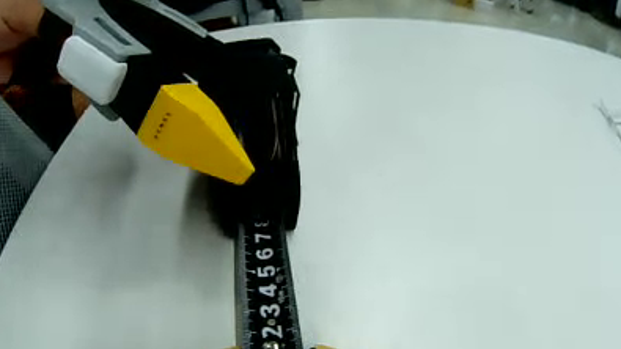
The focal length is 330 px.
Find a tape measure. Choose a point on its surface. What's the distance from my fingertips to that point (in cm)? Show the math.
Where the fingertips would meet: pixel (287, 333), depth ~ 12.5 cm
Tape measure: pixel (271, 345), depth ~ 11.2 cm
Ahead = object depth - fingertip depth = 11.2 - 12.5 = -1.3 cm
Right of the fingertips ~ -0.6 cm
Down from the fingertips ~ -0.2 cm
Distance = sqrt(ahead**2 + right**2 + down**2) = sqrt((-1.3)**2 + (-0.6)**2 + (-0.2)**2) = 1.4 cm
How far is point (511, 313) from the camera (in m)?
0.123
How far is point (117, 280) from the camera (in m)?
0.167
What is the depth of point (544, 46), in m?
0.384
